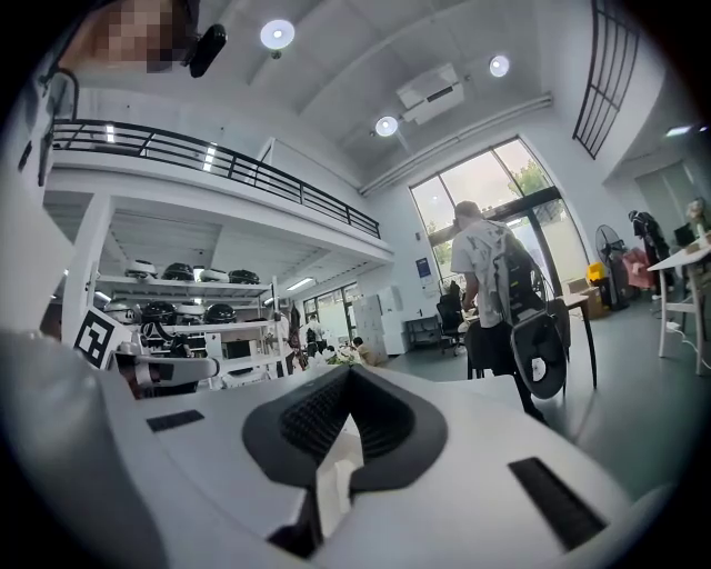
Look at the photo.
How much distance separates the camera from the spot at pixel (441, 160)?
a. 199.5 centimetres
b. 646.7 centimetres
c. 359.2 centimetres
c.
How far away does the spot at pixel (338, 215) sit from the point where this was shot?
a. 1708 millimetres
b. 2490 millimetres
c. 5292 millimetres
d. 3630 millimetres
d.
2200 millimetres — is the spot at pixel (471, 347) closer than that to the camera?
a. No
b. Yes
b.
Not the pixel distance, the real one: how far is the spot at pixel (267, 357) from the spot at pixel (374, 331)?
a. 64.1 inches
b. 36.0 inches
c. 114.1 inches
c.
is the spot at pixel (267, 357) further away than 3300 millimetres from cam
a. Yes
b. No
b.
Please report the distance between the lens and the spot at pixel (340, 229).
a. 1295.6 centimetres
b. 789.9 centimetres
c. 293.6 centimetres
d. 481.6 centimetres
c.
